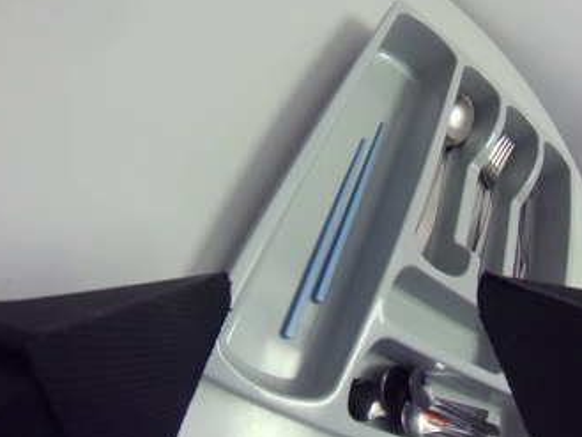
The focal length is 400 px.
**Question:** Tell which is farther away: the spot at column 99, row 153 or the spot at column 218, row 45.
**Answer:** spot at column 218, row 45

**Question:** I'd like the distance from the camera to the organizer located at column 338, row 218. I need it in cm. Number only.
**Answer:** 29.7

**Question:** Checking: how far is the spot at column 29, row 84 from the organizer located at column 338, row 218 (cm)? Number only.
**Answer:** 25.0

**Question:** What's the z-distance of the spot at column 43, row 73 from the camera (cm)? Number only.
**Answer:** 23.4

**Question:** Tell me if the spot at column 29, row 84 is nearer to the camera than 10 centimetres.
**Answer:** no

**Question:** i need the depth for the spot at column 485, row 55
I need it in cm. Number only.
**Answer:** 49.7

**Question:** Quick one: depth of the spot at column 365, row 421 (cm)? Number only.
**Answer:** 23.2

